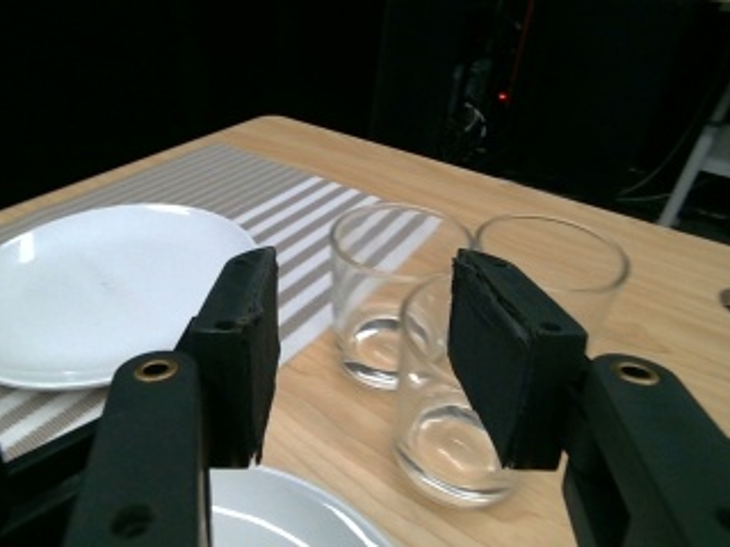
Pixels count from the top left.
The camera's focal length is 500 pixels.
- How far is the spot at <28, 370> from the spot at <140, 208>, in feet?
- 0.6 feet
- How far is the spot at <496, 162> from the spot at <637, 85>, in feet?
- 2.0 feet
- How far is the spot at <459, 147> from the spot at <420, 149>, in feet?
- 0.7 feet
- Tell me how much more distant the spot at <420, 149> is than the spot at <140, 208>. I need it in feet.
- 3.9 feet
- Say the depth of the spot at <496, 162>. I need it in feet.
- 6.4 feet
